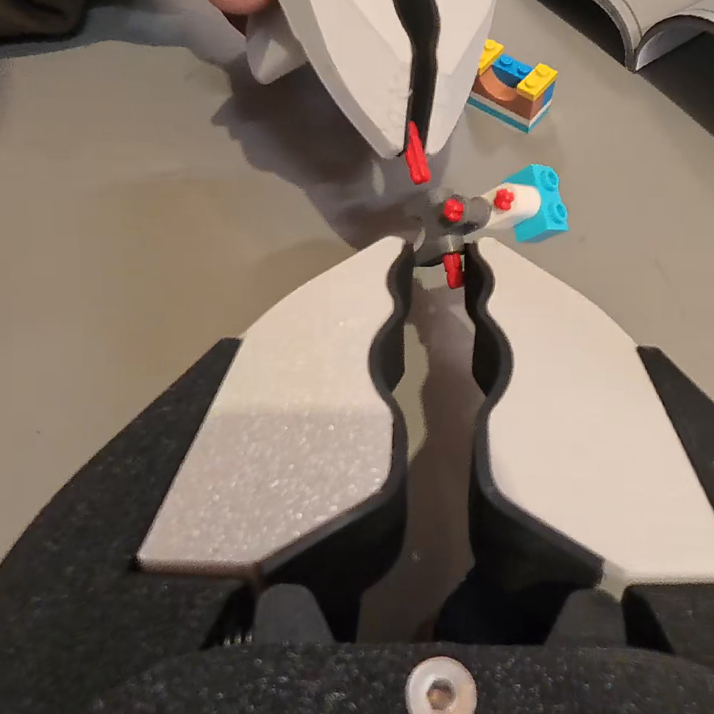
Please report the distance between the lens and pixel x=614, y=409.
A) 4cm
B) 8cm
=> B) 8cm
Pixel x=303, y=143 is how far from the camera?
A) 6cm
B) 23cm
C) 3cm
D) 12cm
=> B) 23cm
Is pixel x=331, y=190 further away from the camera than pixel x=145, y=549?
A) Yes
B) No
=> A) Yes
